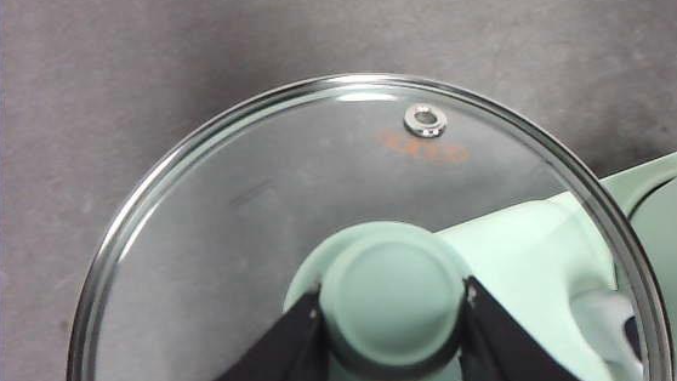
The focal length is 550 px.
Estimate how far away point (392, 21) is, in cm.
46.3
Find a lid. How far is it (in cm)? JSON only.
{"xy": [302, 191], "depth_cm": 17.9}
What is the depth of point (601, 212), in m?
0.172
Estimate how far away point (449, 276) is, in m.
0.113
